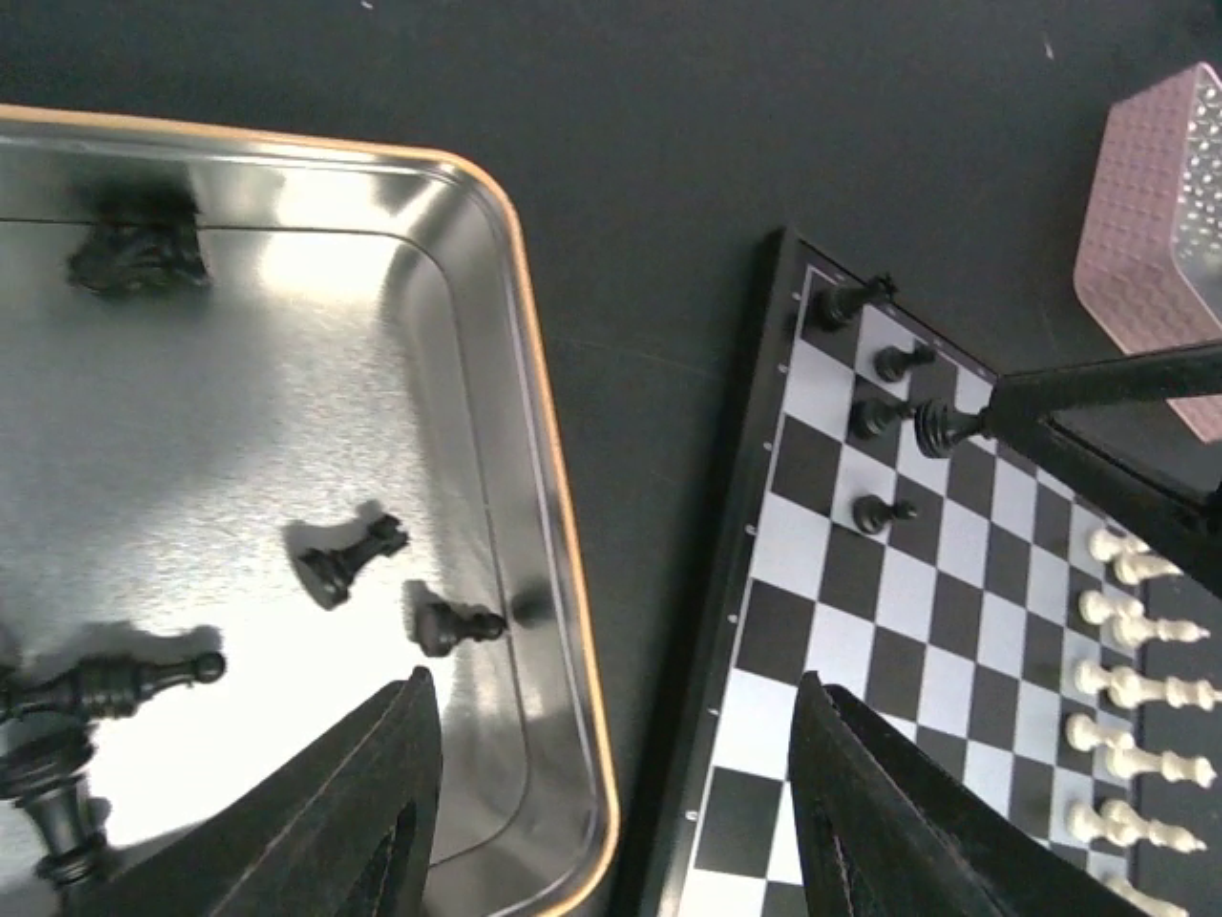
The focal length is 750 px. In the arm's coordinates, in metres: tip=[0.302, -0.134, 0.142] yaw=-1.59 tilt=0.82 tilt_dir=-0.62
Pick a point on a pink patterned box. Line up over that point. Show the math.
Pink patterned box: at (1148, 272)
Where the gripper would land: (373, 663)
Offset right in the picture ≈ 0.382 m
Offset up in the picture ≈ 0.194 m
Picture right, in the arm's axes = (cos(yaw), sin(yaw)) = (cos(-1.59), sin(-1.59)) = (-0.019, -1.000)
Picture up, in the arm's axes = (-sin(yaw), cos(yaw)) = (1.000, -0.019)
Move = offset right × picture right + offset up × picture up = 0.382 × (-0.019, -1.000) + 0.194 × (1.000, -0.019) = (0.187, -0.386) m
Goal = tip + move = (0.302, -0.134) + (0.187, -0.386) = (0.489, -0.520) m
Distance to move = √(0.187² + (-0.386)²) = 0.429 m
Already lined up (within 0.02 m)? 0.429 ≥ 0.02, so no
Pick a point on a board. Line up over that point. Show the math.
Board: at (944, 619)
Where the gripper would land: (373, 663)
Offset right in the picture ≈ 0.225 m
Offset up in the picture ≈ 0.012 m
Picture right, in the arm's axes = (cos(yaw), sin(yaw)) = (cos(-1.59), sin(-1.59)) = (-0.019, -1.000)
Picture up, in the arm's axes = (-sin(yaw), cos(yaw)) = (1.000, -0.019)
Move = offset right × picture right + offset up × picture up = 0.225 × (-0.019, -1.000) + 0.012 × (1.000, -0.019) = (0.008, -0.225) m
Goal = tip + move = (0.302, -0.134) + (0.008, -0.225) = (0.310, -0.359) m
Distance to move = √(0.008² + (-0.225)²) = 0.225 m
Already lined up (within 0.02 m)? 0.225 ≥ 0.02, so no
